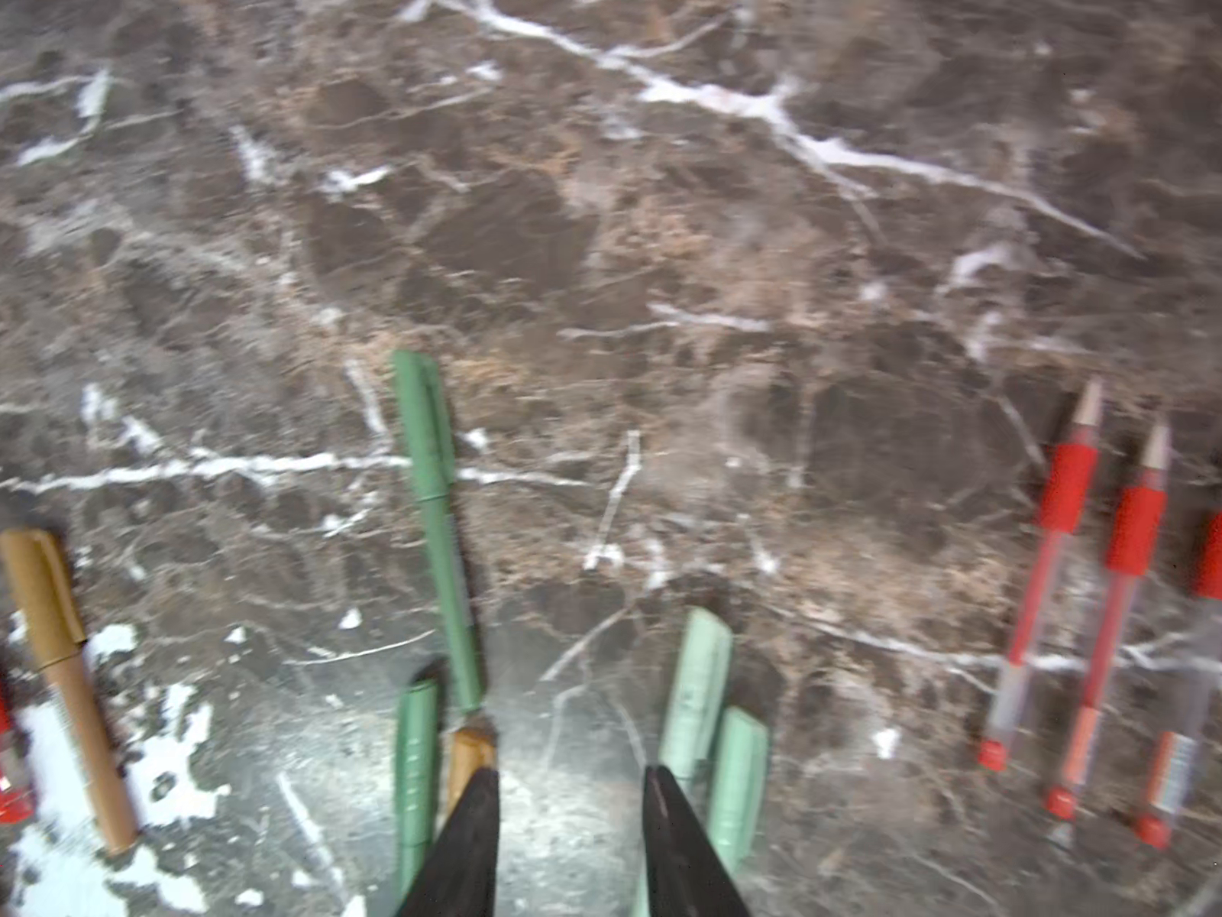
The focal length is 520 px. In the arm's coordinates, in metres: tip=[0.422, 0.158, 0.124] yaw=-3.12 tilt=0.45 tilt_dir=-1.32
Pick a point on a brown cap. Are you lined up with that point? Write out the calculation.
Brown cap: at (30, 549)
Spot straight below the gripper: (592, 583)
Gap right in the image ≈ -0.243 m
Gap up in the image ≈ 0.010 m
Image right, in the arm's axes = (cos(yaw), sin(yaw)) = (cos(-3.12), sin(-3.12)) = (-1.000, -0.022)
Image up, in the arm's axes = (-sin(yaw), cos(yaw)) = (0.022, -1.000)
Move = gap right * image right + gap up * image up = -0.243 * (-1.000, -0.022) + 0.010 * (0.022, -1.000) = (0.243, -0.005) m
Goal = tip + move = (0.422, 0.158) + (0.243, -0.005) = (0.665, 0.153) m
Distance to move = sqrt(0.243^2 + (-0.005)^2) = 0.243 m
Lined up (within 0.02 m)? 0.243 >= 0.02, so no
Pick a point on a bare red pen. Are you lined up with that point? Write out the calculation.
Bare red pen: at (1145, 498)
Spot straight below the gripper: (592, 583)
Gap right in the image ≈ 0.196 m
Gap up in the image ≈ 0.035 m
Image right, in the arm's axes = (cos(yaw), sin(yaw)) = (cos(-3.12), sin(-3.12)) = (-1.000, -0.022)
Image up, in the arm's axes = (-sin(yaw), cos(yaw)) = (0.022, -1.000)
Move = gap right * image right + gap up * image up = 0.196 * (-1.000, -0.022) + 0.035 * (0.022, -1.000) = (-0.195, -0.039) m
Goal = tip + move = (0.422, 0.158) + (-0.195, -0.039) = (0.227, 0.119) m
Distance to move = sqrt((-0.195)^2 + (-0.039)^2) = 0.199 m
Lined up (within 0.02 m)? 0.199 >= 0.02, so no
